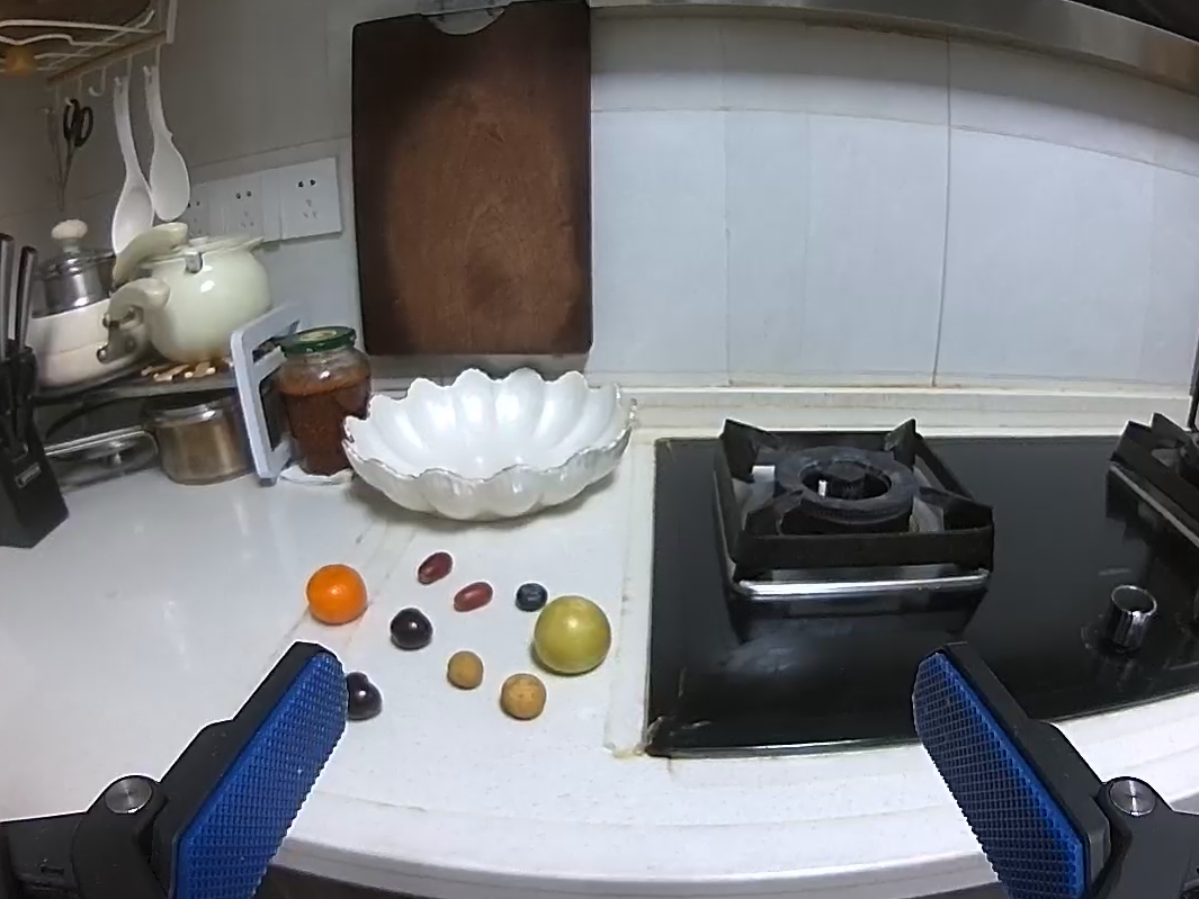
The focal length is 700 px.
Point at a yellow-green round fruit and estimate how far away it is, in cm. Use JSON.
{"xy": [571, 632], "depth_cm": 40.4}
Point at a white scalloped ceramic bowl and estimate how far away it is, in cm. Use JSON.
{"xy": [489, 441], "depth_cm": 74.9}
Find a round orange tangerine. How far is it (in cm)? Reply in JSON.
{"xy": [337, 593], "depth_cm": 45.1}
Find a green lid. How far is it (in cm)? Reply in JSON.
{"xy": [322, 340], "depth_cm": 65.6}
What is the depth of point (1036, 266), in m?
0.72
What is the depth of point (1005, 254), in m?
0.72
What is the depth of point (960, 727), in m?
0.09
